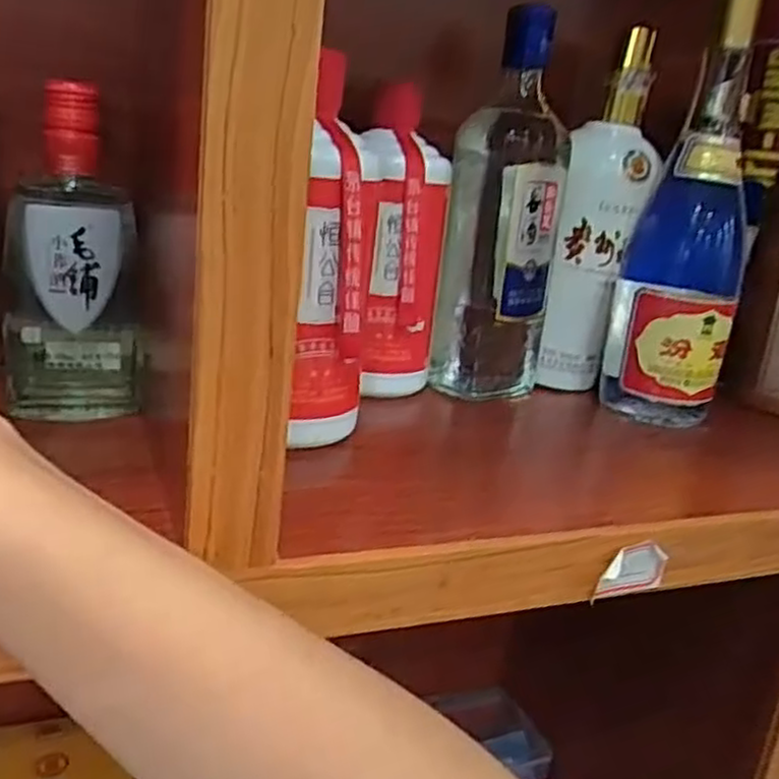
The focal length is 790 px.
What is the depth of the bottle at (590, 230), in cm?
53.5
